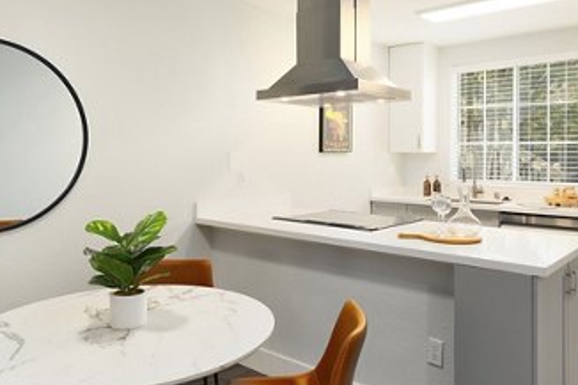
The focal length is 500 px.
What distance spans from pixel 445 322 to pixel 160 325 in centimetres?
128

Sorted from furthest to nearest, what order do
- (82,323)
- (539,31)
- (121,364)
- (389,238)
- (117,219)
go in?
1. (539,31)
2. (117,219)
3. (389,238)
4. (82,323)
5. (121,364)

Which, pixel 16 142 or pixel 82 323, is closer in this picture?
pixel 82 323

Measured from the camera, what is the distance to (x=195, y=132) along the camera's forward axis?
135 inches

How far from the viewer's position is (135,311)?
5.94 feet

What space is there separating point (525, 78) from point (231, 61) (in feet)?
9.69

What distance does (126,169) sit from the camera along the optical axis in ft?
10.1

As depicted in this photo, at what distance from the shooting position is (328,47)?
9.86 feet

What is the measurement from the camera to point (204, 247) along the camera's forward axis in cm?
357

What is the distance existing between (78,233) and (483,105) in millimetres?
4040

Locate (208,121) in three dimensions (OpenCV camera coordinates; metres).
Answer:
(-0.56, -0.50, 3.50)

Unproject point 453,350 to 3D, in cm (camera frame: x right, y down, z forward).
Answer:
(75, 72, 235)

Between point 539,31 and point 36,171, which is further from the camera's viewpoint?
point 539,31

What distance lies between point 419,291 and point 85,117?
2.02 meters

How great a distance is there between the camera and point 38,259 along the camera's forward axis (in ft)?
8.93

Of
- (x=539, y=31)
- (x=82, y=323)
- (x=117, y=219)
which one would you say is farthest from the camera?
(x=539, y=31)

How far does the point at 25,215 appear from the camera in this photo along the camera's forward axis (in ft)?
8.71

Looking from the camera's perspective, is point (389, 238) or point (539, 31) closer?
point (389, 238)

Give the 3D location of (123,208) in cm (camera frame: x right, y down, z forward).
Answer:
(-99, 9, 307)

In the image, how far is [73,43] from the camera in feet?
9.17

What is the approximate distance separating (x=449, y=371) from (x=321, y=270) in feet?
2.77

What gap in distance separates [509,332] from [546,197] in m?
2.69

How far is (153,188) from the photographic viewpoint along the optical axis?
10.6 feet
